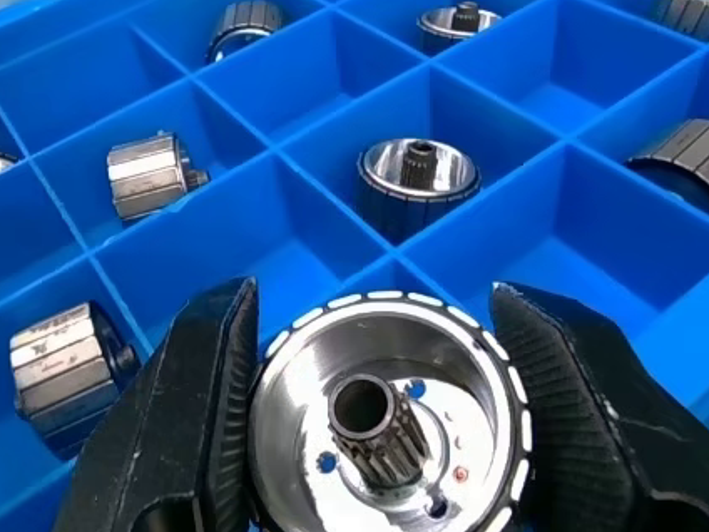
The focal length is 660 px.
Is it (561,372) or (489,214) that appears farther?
(489,214)

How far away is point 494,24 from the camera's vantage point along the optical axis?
0.664 feet

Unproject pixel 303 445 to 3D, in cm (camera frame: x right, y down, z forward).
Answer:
(-0.7, 2.5, 9.2)

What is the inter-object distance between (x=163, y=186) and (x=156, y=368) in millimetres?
107

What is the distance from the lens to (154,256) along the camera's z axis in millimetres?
164

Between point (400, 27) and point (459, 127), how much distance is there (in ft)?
0.189

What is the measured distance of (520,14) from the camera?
0.669 ft

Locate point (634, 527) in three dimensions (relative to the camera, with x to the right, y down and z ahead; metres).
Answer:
(0.026, 0.024, 0.064)

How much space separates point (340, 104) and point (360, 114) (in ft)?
0.137

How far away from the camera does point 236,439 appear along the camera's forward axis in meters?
0.078

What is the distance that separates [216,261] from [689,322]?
0.369 feet

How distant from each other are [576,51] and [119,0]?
14.8 centimetres

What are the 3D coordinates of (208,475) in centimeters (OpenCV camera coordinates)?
(-1.4, 2.1, 6.4)

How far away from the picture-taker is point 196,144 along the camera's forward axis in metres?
0.202

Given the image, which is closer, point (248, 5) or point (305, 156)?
point (305, 156)

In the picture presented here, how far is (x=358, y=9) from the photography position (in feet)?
0.722

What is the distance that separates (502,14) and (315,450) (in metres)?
0.185

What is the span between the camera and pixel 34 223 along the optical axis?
18.0 cm

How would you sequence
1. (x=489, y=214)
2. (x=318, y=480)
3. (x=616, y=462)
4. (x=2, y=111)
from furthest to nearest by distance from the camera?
(x=2, y=111) → (x=489, y=214) → (x=318, y=480) → (x=616, y=462)

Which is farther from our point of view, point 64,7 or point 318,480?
point 64,7

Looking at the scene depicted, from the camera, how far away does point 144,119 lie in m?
0.190

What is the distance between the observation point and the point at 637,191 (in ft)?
0.515

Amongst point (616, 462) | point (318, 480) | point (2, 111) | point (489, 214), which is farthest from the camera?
point (2, 111)
